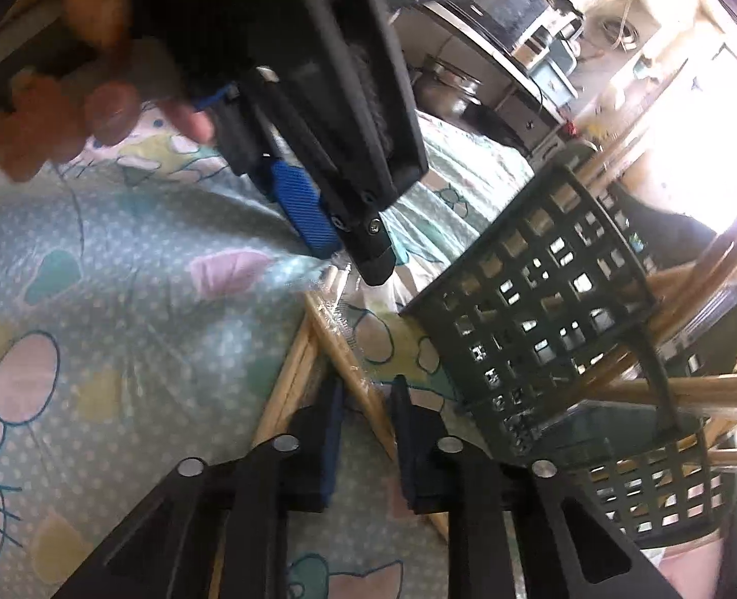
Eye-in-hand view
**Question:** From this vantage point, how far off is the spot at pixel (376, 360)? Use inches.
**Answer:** It's 4.5 inches away.

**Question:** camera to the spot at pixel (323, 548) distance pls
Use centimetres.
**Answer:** The camera is 7.7 centimetres from the spot at pixel (323, 548).

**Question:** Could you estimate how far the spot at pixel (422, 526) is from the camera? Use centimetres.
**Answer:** Approximately 9.5 centimetres.

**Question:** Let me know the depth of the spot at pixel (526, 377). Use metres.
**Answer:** It's about 0.103 metres away.

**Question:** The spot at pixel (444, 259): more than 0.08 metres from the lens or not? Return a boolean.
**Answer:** true

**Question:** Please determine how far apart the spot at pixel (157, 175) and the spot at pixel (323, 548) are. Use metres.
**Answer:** I'd say 0.182 metres.

